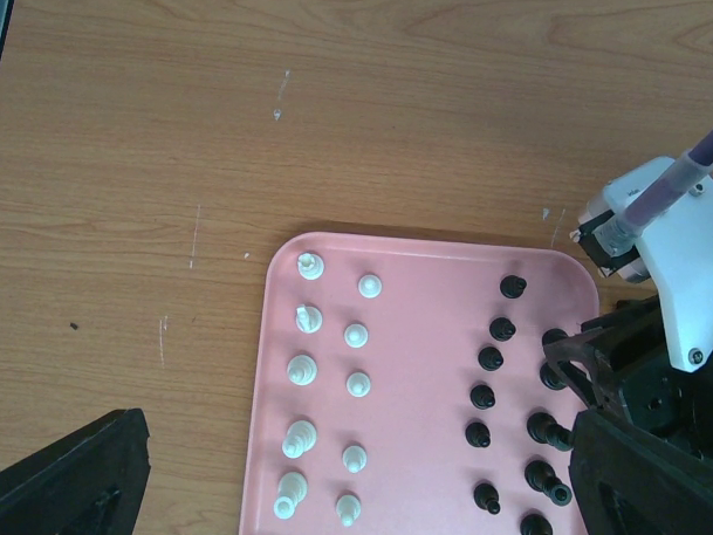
Looking through the camera, the spot at (494, 374) is about 30.3 cm away.
Seen from the camera, the spot at (696, 468) lies at a depth of 6.5 cm.
The range from the camera to the spot at (7, 374) is 31.7 cm.
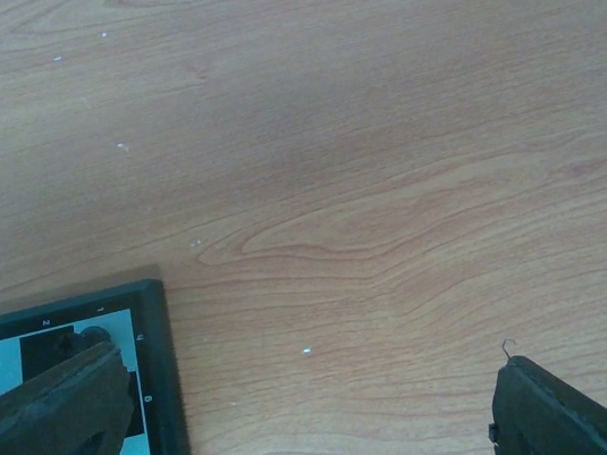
Looking through the camera, the spot at (26, 13) is about 31.2 cm away.
Seen from the camera, the spot at (454, 45) lies at a depth of 27.4 cm.
The range from the camera to the spot at (536, 27) is 27.2 cm.
